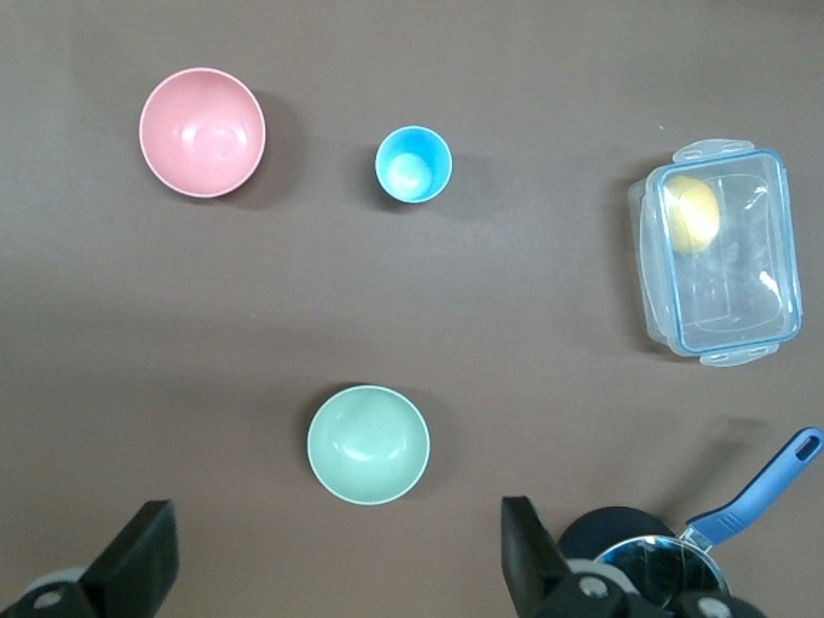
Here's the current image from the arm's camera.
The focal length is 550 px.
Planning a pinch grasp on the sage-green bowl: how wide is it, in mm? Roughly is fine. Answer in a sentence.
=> In reality, the sage-green bowl is 140 mm wide.
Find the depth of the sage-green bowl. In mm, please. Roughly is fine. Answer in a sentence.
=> In this image, the depth of the sage-green bowl is roughly 653 mm.
